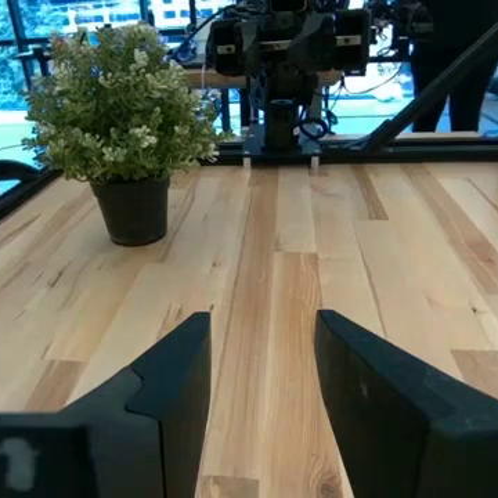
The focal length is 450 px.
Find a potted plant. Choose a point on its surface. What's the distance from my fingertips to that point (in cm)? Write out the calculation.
Where the fingertips would meet: pixel (267, 332), depth ~ 11.0 cm
Potted plant: pixel (119, 115), depth ~ 39.4 cm
Forward = object depth - fingertip depth = 39.4 - 11.0 = 28.4 cm
Right of the fingertips ~ -10.4 cm
Down from the fingertips ~ -14.1 cm
Total distance = sqrt(forward**2 + right**2 + down**2) = sqrt(28.4**2 + (-10.4)**2 + (-14.1)**2) = 33.4 cm
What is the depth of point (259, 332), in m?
0.352
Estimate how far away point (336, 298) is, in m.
0.389
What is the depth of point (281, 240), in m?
0.491
